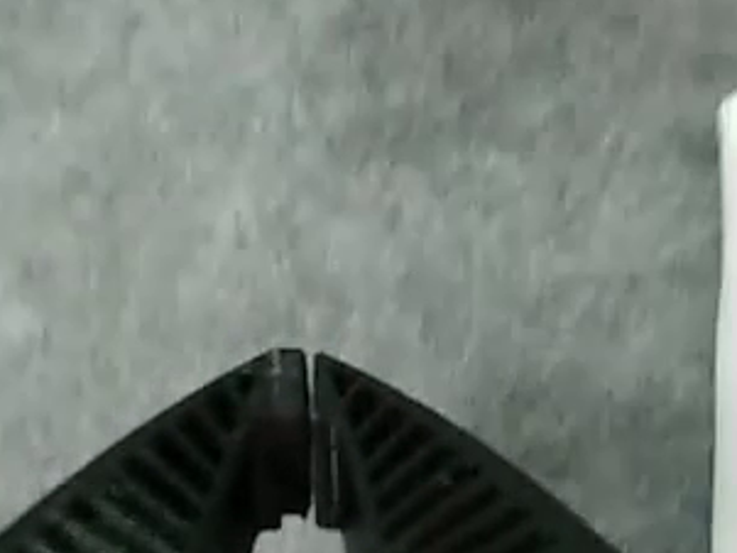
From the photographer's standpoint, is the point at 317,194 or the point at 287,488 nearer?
the point at 287,488

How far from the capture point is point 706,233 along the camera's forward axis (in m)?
0.169

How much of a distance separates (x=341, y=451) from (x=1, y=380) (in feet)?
0.250

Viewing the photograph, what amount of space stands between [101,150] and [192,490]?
0.070 meters

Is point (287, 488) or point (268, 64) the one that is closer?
point (287, 488)

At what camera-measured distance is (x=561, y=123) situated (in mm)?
162

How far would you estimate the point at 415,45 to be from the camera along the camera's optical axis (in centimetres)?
15.7

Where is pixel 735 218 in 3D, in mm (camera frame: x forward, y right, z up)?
(167, 55, 9)

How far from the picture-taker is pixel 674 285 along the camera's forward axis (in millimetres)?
171

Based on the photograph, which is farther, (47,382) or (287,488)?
(47,382)

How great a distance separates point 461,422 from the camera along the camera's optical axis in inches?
6.90

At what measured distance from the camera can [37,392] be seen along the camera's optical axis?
0.171 metres

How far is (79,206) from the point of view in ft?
0.532

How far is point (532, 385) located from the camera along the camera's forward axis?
175 millimetres

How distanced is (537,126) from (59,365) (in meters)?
0.080

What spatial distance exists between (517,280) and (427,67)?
0.035 meters

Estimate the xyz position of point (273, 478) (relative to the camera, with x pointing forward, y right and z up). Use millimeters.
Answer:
(119, -10, -21)

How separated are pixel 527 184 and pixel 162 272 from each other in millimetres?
56

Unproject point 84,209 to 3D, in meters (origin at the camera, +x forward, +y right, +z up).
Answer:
(0.162, -0.042, 0.010)

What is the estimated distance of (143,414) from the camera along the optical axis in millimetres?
172

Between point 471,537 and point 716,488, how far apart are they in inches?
3.76
